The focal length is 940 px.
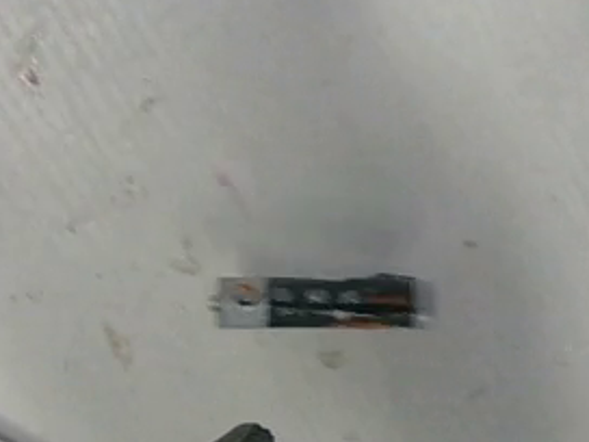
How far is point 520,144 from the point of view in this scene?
192 mm

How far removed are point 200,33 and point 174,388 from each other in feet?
0.245

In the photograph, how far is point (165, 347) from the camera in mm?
206

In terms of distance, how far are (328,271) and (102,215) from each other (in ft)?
0.151

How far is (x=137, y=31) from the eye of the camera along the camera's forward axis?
0.617 ft

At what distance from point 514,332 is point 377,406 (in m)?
0.035

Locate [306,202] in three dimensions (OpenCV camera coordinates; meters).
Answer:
(0.003, -0.003, 0.197)

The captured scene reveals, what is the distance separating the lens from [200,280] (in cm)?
20.2

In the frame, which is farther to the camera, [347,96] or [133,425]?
[133,425]

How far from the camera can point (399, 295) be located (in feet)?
0.654

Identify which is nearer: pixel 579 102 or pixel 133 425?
pixel 579 102

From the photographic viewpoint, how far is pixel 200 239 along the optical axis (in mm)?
200

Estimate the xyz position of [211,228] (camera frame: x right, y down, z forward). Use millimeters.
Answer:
(-16, 2, 199)

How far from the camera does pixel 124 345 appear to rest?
0.206 metres

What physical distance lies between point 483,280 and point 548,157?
0.098 feet

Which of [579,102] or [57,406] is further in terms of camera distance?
[57,406]

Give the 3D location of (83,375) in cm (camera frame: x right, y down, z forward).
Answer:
(-4.4, 3.3, 20.9)

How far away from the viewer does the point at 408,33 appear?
0.613 ft

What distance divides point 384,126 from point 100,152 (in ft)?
0.181

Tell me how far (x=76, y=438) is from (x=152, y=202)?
5.7cm

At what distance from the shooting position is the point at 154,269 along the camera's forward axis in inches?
7.93
